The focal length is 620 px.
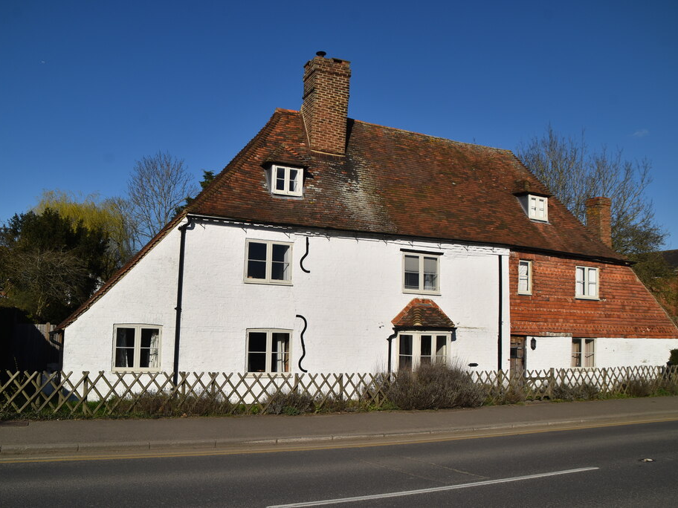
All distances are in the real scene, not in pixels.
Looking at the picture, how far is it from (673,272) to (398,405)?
2823 centimetres

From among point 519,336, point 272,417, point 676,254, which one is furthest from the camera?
point 676,254

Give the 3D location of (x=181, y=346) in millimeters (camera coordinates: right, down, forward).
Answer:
(-4357, 2565, 17185)

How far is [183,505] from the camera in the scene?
751cm

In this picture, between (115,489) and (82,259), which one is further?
(82,259)

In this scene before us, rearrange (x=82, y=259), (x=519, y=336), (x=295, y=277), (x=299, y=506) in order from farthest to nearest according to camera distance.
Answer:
(x=82, y=259) > (x=519, y=336) > (x=295, y=277) > (x=299, y=506)

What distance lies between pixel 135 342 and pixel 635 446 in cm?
1247

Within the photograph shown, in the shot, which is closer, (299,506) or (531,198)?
(299,506)

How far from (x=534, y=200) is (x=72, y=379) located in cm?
1793

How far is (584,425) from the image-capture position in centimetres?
1613

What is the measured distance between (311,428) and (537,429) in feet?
19.0

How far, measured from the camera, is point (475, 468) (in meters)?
10.1

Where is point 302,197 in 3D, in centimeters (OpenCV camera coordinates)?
(-118, -180, 1983)

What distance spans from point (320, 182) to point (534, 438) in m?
10.8

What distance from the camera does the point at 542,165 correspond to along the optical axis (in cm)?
3802

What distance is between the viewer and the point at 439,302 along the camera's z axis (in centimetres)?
2071

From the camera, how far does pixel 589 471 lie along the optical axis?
9.85 metres

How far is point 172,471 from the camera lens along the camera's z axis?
9582mm

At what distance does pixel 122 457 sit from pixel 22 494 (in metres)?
2.97

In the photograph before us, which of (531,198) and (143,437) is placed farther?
(531,198)

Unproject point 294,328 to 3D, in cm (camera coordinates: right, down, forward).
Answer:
(-135, 224, 1852)

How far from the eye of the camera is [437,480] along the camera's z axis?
9208 millimetres

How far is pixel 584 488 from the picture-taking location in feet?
28.6
